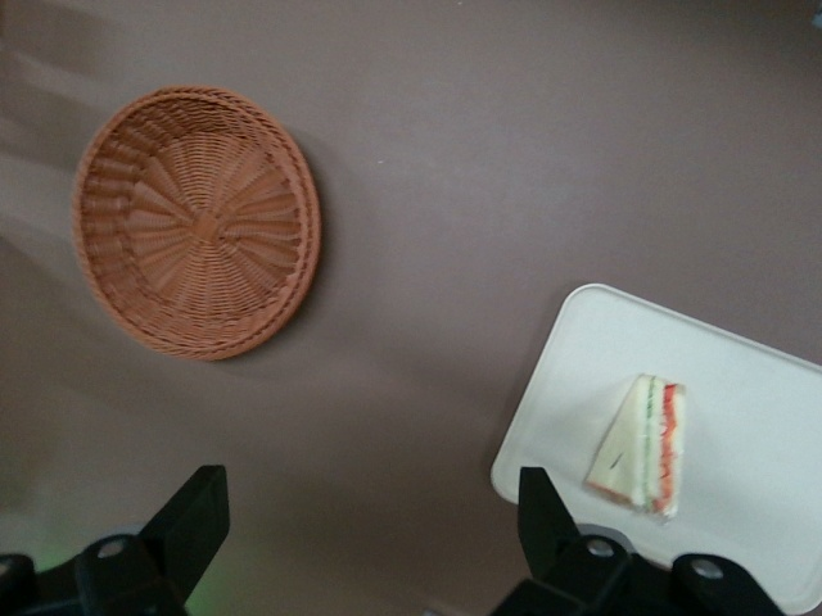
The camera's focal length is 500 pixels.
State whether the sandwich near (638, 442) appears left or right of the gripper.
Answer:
right
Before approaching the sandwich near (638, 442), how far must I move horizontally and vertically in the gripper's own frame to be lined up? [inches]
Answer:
9.3 right, 5.0 down
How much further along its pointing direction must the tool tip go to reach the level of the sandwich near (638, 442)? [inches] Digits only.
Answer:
12.1
